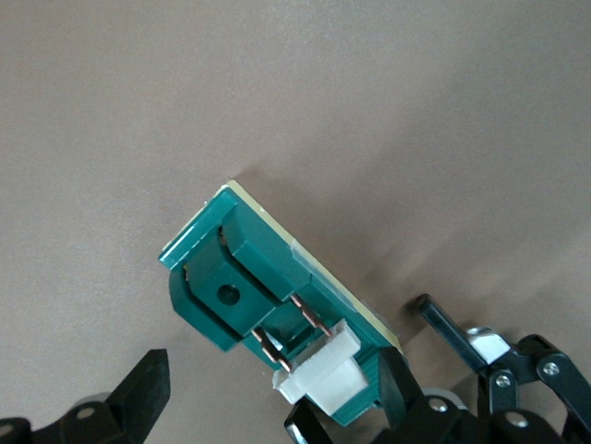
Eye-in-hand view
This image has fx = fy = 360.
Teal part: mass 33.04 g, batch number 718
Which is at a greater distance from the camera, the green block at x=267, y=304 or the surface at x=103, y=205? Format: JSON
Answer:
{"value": "surface at x=103, y=205"}
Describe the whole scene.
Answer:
A teal plastic part with a white piece attached and a pale yellow edge sits at an angle on a plain greyish-beige surface. Black gripper fingers reach in from the lower left and lower right, and the right one is at the part. Soft shadows fall on the surface to the upper right.
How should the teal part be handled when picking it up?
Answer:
Grip it gently by its solid outer sides and avoid pressing on the exposed metal pieces.
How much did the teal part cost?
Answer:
Can't tell from the photo.
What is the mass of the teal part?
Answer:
33.04 g
